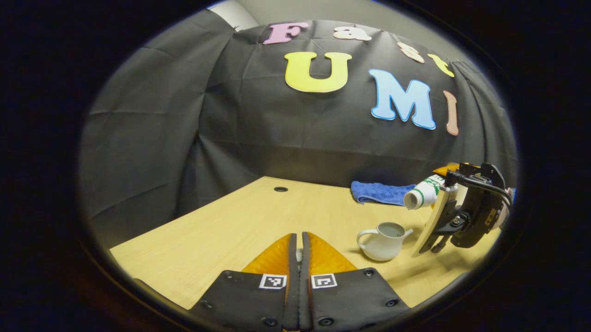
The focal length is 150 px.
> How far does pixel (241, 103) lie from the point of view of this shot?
26.1 inches.
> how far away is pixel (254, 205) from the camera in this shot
16.7 inches.
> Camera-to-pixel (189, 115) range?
24.0 inches.
